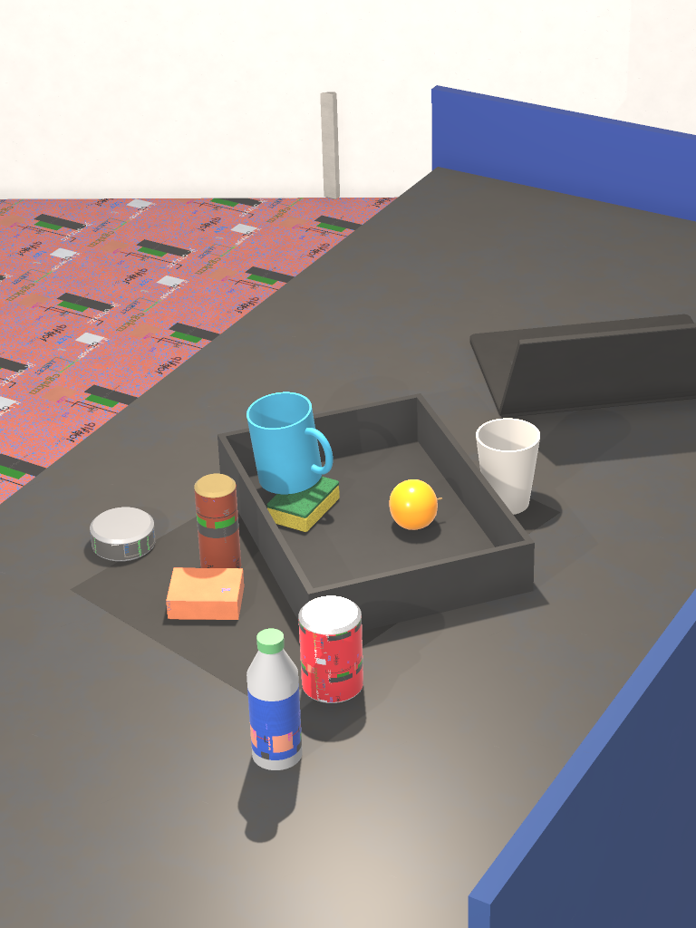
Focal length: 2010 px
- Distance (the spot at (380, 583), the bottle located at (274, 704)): 1.0 feet
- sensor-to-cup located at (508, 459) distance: 8.7 feet
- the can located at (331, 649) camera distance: 7.7 feet
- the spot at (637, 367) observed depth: 9.3 feet
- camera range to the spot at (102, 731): 7.7 feet
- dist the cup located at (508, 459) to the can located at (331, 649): 1.5 feet
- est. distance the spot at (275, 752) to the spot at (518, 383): 2.6 feet
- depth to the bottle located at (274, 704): 7.3 feet
